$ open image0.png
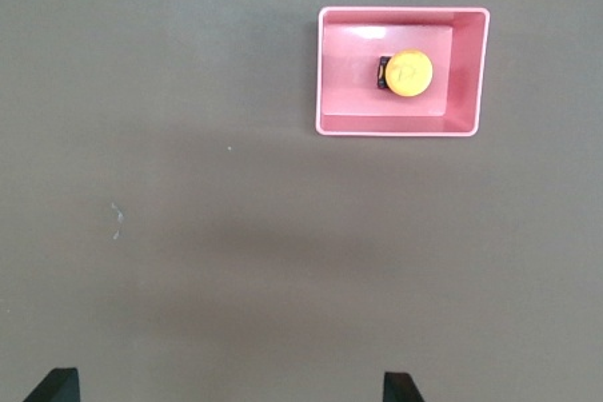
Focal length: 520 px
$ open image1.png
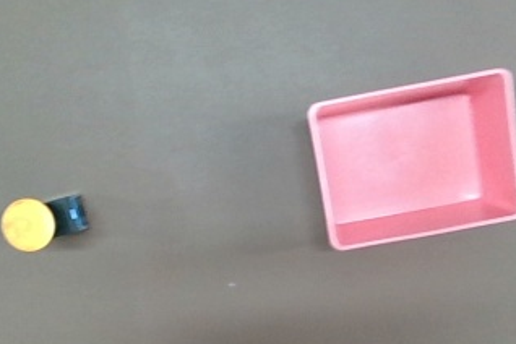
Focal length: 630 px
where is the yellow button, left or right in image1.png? Left
